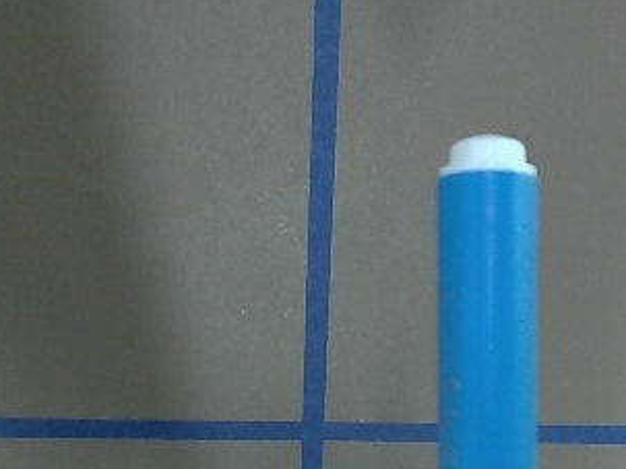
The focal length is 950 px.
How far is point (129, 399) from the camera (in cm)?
42.4
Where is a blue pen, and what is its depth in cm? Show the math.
Location: (488, 182)
Edges: (441, 459), (536, 459)
Size in pixels = 536 - 441 = 95 px
Actual size ≈ 1.4 cm
Distance = focal length * actual size / size in pixels = 950 * 1.4 / 95 = 14.0 cm
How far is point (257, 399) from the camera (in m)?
0.429
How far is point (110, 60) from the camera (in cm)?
36.6
